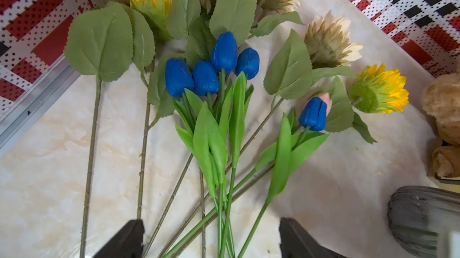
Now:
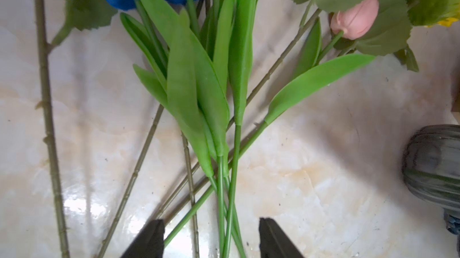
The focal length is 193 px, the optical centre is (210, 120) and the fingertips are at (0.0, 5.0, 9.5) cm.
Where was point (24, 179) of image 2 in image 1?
[114, 203]
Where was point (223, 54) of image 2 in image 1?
[226, 123]
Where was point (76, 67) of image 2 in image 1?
[153, 138]
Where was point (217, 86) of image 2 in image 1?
[221, 138]
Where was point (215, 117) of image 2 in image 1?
[218, 156]
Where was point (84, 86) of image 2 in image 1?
[155, 148]
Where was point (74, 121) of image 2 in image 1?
[148, 168]
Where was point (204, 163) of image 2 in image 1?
[210, 186]
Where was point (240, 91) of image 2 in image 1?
[235, 146]
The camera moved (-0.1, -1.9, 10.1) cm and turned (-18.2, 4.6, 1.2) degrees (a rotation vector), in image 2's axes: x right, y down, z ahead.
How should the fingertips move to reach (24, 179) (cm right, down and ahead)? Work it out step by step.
Match in image 1: (114, 203)
Lens distortion: small
Corrected for the turn = (114, 203) rotated by (18.2, -4.6, -1.2) degrees = (104, 141)
Parallax in x = 104 - 24 = 80 px
Pixels from centre = 104 - 210 = -106 px
Depth = (focal length * move right - pixels from centre * move ahead) / parallax = (193 * (-0.1) - (-106) * 10.1) / 80 = (-19.3 - (-1070.6)) / 80 = 1051.3 / 80 = 13.1 cm
Right of the camera ~ -12.7 cm
Down from the camera ~ 3.8 cm
From the fingertips = (right, down, depth) - fingertips = (-12.7, 3.8, 13.1) - (0.0, 5.0, 9.5) = (-12.7, -1.2, 3.6) cm
Would the fingertips close on that exact spot? no
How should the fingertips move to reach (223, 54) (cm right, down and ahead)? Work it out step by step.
Match in image 1: (226, 123)
Lens distortion: small, but non-square pixels can throw off triangulation
Depth ~ 12.7 cm
Right of the camera ~ 0.9 cm
Down from the camera ~ -4.1 cm
From the fingertips = (right, down, depth) - fingertips = (0.9, -4.1, 12.7) - (0.0, 5.0, 9.5) = (0.9, -9.1, 3.2) cm
Would the fingertips close on that exact spot? no
